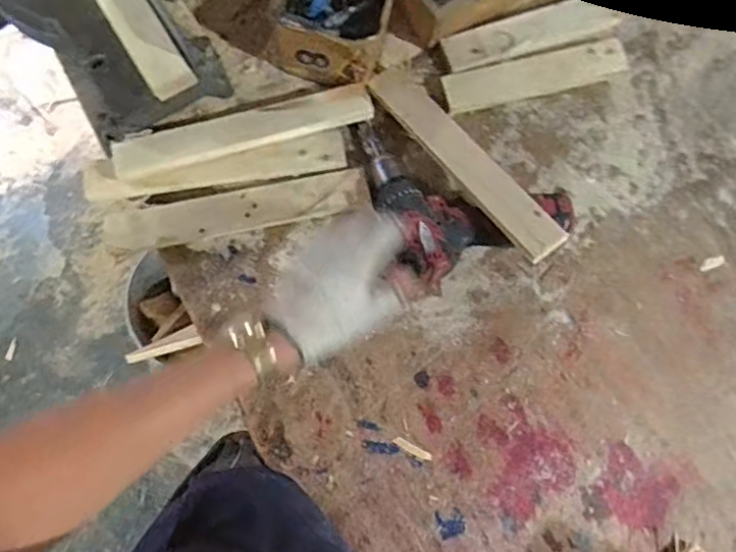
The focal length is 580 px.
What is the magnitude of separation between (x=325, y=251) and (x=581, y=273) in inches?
12.70

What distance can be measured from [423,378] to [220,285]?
0.795ft

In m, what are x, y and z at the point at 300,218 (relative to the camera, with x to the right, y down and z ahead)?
(-0.075, -0.064, 0.638)

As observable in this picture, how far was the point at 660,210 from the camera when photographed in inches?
26.10

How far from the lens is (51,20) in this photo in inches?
24.18

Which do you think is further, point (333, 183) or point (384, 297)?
point (333, 183)

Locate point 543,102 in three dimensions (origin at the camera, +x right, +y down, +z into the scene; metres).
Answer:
(0.207, -0.205, 0.681)

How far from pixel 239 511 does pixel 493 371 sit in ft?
0.987

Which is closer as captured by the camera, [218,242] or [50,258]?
[218,242]

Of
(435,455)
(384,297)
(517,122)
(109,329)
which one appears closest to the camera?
(384,297)

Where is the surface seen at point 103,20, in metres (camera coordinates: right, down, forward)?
(-0.281, -0.271, 0.613)

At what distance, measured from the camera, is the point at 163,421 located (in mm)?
406

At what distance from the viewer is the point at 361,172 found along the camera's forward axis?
64.0 cm

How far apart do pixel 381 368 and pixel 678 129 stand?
17.67 inches

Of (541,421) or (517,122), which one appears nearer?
(541,421)

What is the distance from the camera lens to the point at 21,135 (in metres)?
1.365

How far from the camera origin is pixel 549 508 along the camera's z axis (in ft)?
1.933

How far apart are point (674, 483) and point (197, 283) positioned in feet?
1.783

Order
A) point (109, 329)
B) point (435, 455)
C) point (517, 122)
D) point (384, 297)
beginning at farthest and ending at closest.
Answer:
point (109, 329), point (517, 122), point (435, 455), point (384, 297)

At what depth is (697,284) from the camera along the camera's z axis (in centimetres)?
64.3

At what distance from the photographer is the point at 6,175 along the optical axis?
1.354m

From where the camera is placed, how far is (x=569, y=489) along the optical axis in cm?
59.4

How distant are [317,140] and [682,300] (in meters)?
0.443
